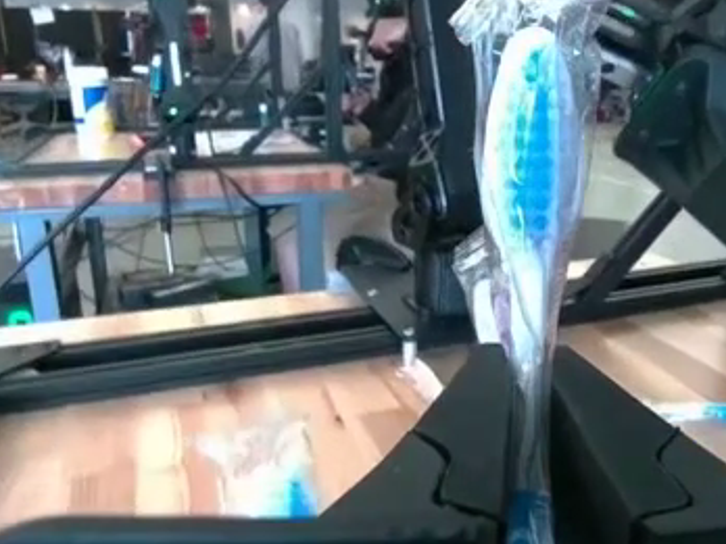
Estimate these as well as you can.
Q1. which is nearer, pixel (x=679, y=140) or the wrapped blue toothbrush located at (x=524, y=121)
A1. The wrapped blue toothbrush located at (x=524, y=121).

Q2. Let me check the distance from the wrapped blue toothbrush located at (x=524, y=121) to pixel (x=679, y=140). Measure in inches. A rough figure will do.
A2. 8 inches.

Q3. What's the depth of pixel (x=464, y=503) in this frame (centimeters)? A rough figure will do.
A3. 6 centimeters.

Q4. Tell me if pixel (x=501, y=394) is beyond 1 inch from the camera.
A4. Yep.

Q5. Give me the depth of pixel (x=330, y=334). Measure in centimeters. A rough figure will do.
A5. 58 centimeters.

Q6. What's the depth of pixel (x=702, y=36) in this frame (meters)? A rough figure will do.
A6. 0.28 meters.

